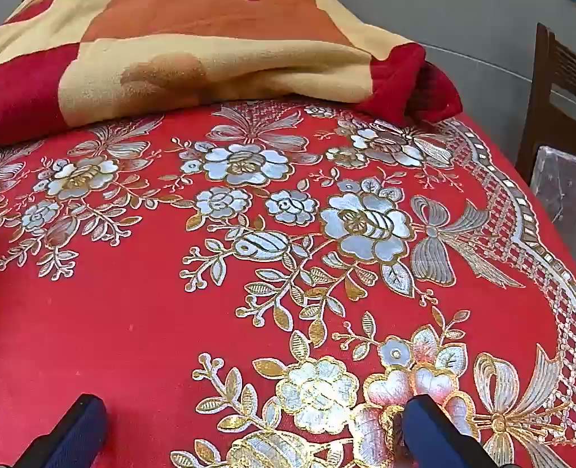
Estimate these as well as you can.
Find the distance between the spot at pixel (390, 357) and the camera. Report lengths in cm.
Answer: Around 12.4 centimeters.
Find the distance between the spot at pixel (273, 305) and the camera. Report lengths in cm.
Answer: Around 13.8 centimeters.
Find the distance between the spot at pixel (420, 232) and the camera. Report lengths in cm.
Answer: Around 17.8 centimeters.
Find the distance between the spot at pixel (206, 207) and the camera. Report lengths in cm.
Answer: Around 17.8 centimeters.
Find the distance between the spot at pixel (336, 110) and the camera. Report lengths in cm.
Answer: Around 27.7 centimeters.
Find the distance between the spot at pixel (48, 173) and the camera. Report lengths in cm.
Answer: Around 20.4 centimeters.
